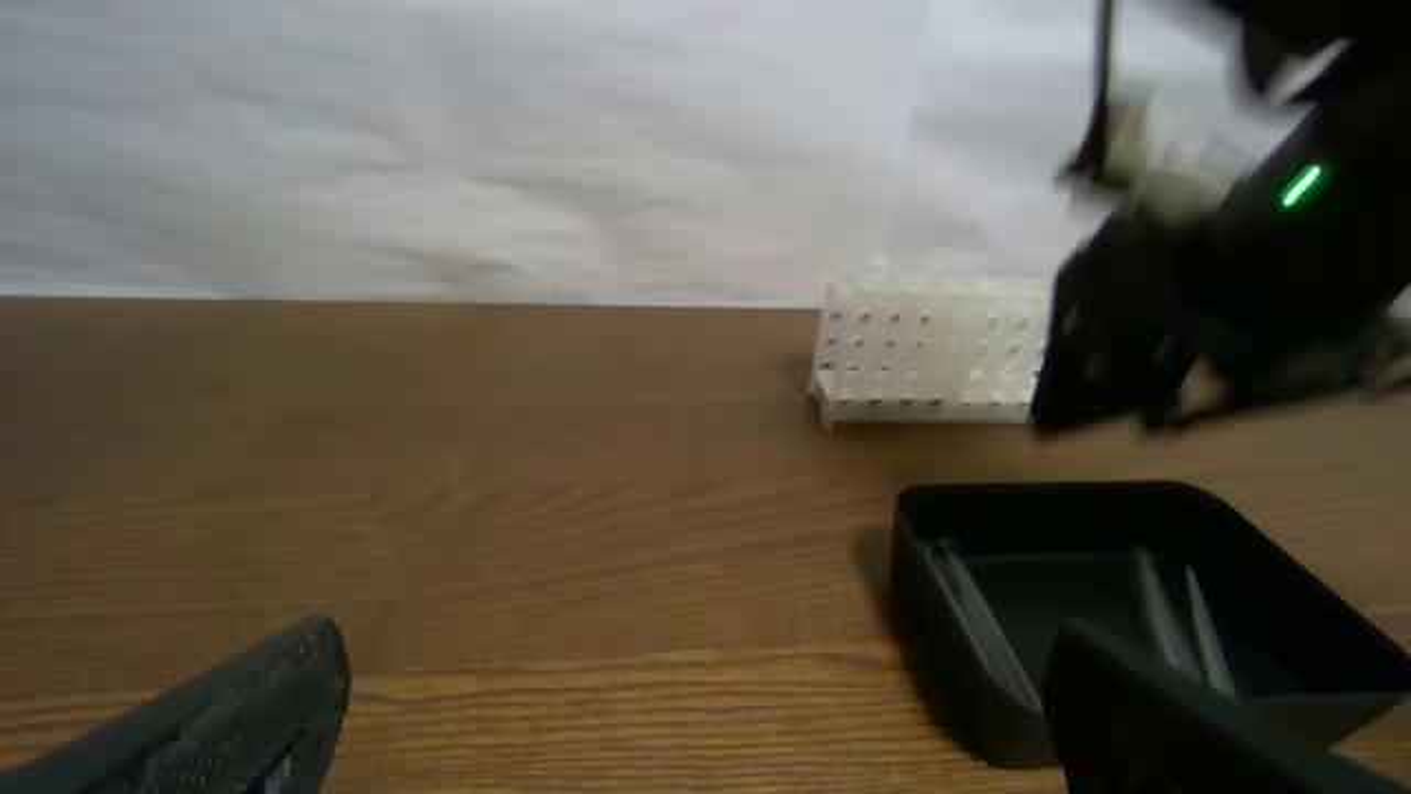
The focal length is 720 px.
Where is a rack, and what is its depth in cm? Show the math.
Location: (927, 351)
Edges: (924, 421), (932, 273)
Apparent size = √((932 − 924)² + (421 − 273)²) = 148 px
Actual size ≈ 10.3 cm
Distance from the camera = focal length × actual size ÷ apparent size = 720 × 10.3 ÷ 148 = 50.1 cm
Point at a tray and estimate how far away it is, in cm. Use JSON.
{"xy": [968, 640], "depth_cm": 28.1}
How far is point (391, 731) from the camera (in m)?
0.27
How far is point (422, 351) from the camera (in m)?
0.53
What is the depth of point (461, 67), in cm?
52.6
